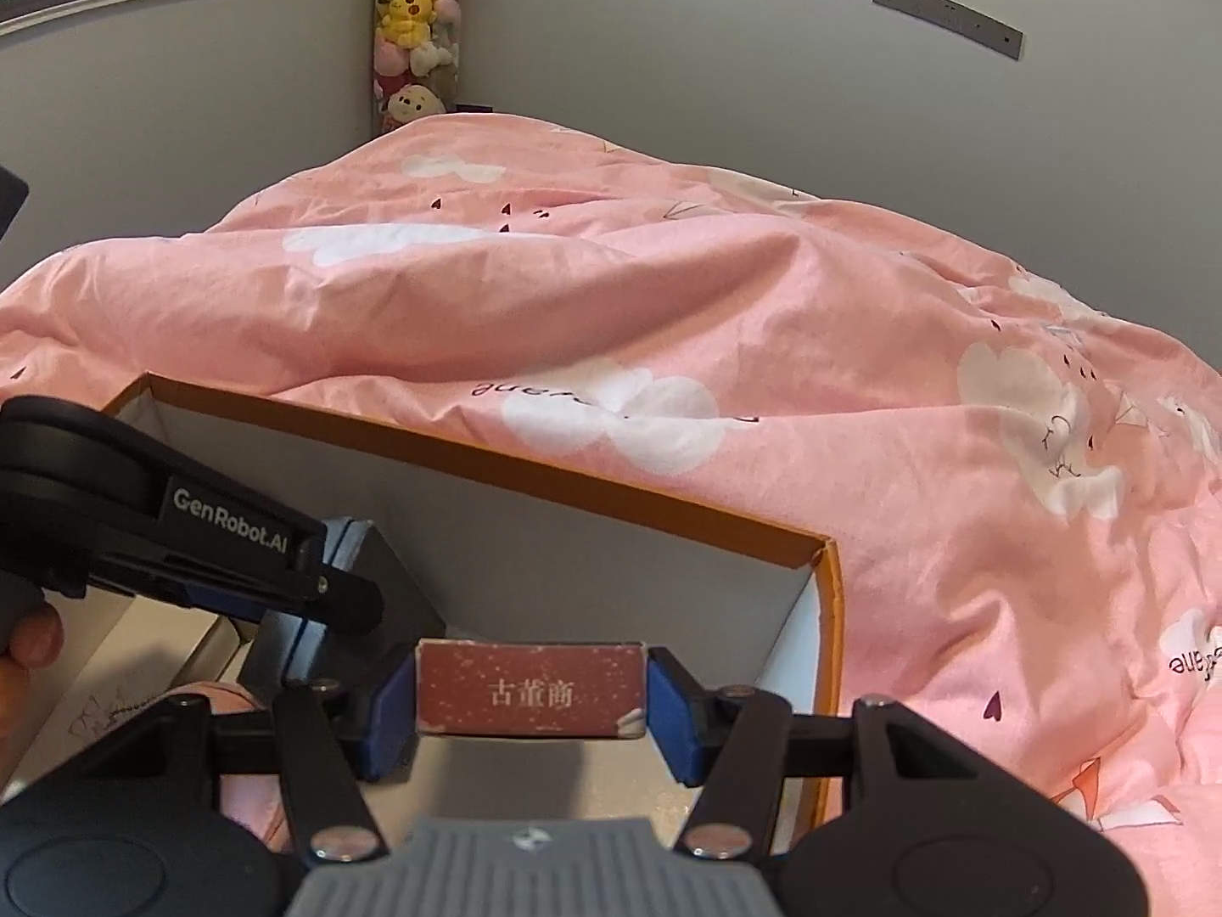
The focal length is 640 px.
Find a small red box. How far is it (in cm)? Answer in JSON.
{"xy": [530, 693], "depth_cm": 13.1}
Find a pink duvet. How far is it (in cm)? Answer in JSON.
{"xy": [713, 319], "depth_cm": 37.3}
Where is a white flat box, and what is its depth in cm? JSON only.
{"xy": [144, 659], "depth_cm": 24.0}
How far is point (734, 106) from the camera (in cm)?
142.3
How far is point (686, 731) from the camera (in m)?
0.097
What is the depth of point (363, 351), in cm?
38.6
